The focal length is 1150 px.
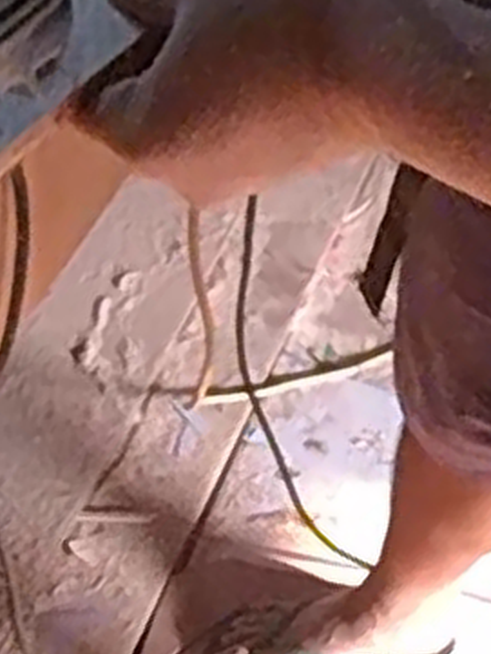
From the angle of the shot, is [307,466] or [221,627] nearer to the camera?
[221,627]

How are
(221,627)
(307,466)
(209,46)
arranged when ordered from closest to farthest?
1. (209,46)
2. (221,627)
3. (307,466)

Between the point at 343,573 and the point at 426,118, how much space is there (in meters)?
0.950

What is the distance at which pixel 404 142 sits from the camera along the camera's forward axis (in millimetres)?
348

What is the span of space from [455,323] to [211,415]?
69.4cm

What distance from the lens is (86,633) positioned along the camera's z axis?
3.709ft

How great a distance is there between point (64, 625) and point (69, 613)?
15mm

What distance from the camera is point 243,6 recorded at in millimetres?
373

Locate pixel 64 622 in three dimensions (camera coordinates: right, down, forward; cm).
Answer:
(-18.3, 29.7, 113.3)

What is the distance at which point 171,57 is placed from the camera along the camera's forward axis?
1.277 ft

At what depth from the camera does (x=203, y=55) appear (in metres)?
0.380

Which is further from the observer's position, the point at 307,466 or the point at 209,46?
the point at 307,466

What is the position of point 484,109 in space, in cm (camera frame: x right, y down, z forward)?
(6.5, -5.8, 32.2)

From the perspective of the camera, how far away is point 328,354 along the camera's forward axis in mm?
1467

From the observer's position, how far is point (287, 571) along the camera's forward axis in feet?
4.007

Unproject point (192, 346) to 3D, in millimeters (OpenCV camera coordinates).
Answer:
(-64, 25, 1401)

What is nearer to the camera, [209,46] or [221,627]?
[209,46]

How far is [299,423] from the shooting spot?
1.378 metres

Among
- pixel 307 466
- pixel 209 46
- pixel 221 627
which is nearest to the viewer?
pixel 209 46

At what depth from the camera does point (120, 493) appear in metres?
1.254

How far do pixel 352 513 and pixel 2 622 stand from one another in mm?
421

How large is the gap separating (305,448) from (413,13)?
104.1cm

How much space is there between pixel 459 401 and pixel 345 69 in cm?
40.7
